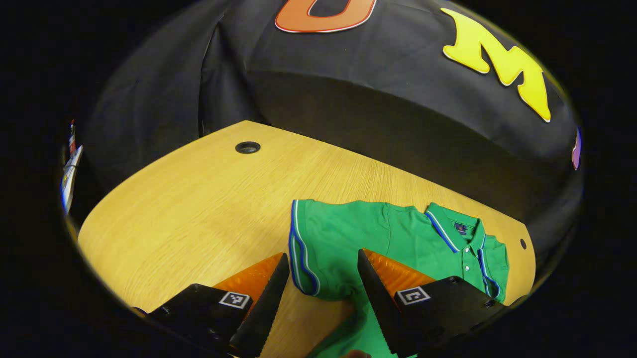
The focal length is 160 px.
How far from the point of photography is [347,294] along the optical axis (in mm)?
131

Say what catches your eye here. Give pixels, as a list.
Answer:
- wooden table [189, 199]
- green shirt [398, 238]
